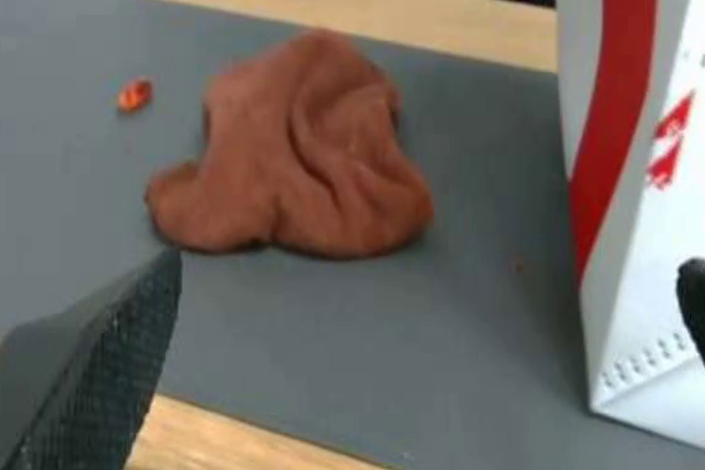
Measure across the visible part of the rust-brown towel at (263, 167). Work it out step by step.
Physical size: about 11.8 cm
Opposite edges: (146, 204), (394, 127)
Apparent size = sqrt((394 - 146)^2 + (204 - 127)^2) = 260 px
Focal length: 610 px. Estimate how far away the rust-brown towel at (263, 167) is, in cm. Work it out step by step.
Depth = focal length * physical size / apparent size = 610 * 11.8 / 260 = 27.7 cm
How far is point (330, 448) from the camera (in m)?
0.20
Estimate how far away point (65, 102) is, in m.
0.38
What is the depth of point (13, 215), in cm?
28.0
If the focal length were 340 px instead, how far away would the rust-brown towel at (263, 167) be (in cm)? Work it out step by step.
Depth = focal length * physical size / apparent size = 340 * 11.8 / 260 = 15.4 cm
